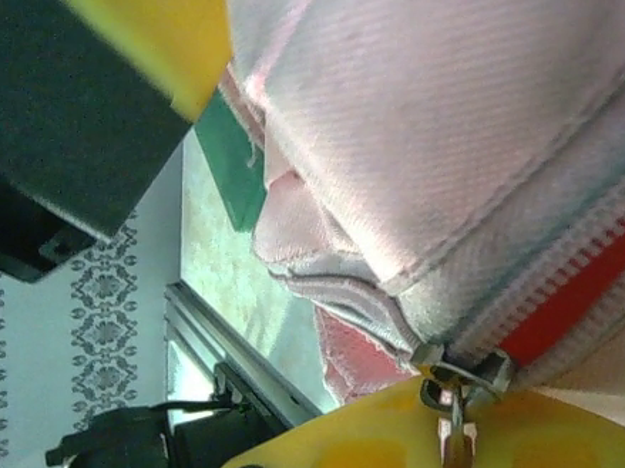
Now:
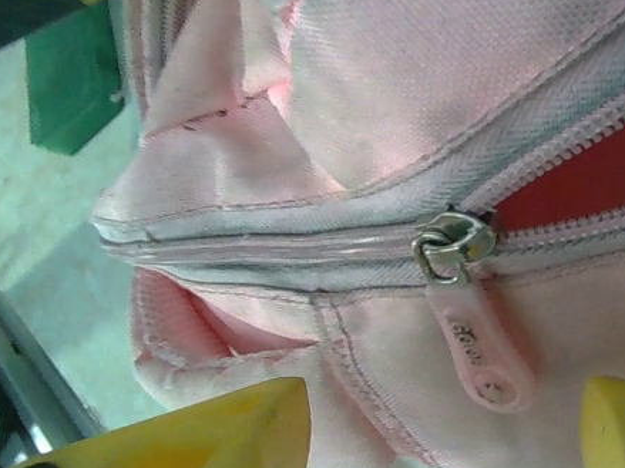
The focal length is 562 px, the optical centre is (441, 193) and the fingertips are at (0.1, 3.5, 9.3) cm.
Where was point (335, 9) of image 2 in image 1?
[286, 102]
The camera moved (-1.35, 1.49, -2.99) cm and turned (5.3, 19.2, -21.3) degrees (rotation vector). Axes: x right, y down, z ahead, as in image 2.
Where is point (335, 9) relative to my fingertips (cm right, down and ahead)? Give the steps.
Same point in image 1: (286, 102)
Lens distortion: small
Corrected for the turn = (286, 102) rotated by (-5.3, -19.2, 21.3) degrees = (107, 49)
Disparity in x = 107 - 335 = -228 px
Pixels from centre = 107 - 441 = -334 px
Depth = (focal length * move right - pixels from centre * move ahead) / disparity = (562 * (-1.35) - (-334) * (-2.99)) / (-228) = (-758.7 - 998.66) / (-228) = -1757.36 / (-228) = 7.7 cm
Right of the camera = (x - centre x) * depth / focal length = (335 - 441) * 7.7 / 562 = -1.5 cm
Down from the camera = (y - centre y) * depth / focal length = (9 - 193) * 7.7 / 562 = -2.5 cm
Offset = (right, down, depth) - fingertips = (-1.5, -2.5, 7.7) - (0.1, 3.5, 9.3) = (-1.6, -6.0, -1.6) cm
Between the fingers? no
